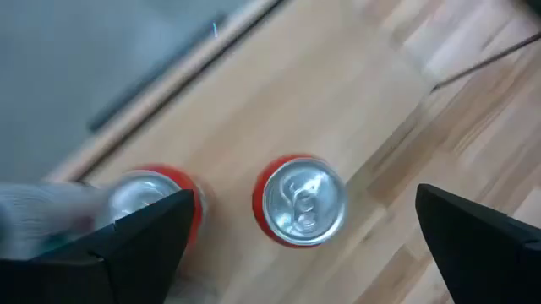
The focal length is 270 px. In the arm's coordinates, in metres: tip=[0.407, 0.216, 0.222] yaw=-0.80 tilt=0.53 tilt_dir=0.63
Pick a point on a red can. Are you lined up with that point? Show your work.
Red can: pixel (302, 201)
Where the gripper would land: (281, 202)
Gap right in the image ~ 0.013 m
Gap up in the image ~ 0.000 m
Image right, in the arm's axes = (cos(yaw), sin(yaw)) = (cos(-0.80), sin(-0.80)) = (0.697, -0.717)
Image up, in the arm's axes = (-sin(yaw), cos(yaw)) = (0.717, 0.697)
Move = gap right * image right + gap up * image up = 0.013 * (0.697, -0.717) + 0.000 * (0.717, 0.697) = (0.009, -0.009) m
Goal = tip + move = (0.407, 0.216) + (0.009, -0.009) = (0.416, 0.207) m
Distance to move = sqrt(0.009**2 + (-0.009)**2) = 0.013 m
Lined up (within 0.02 m)? 0.013 < 0.02, so yes
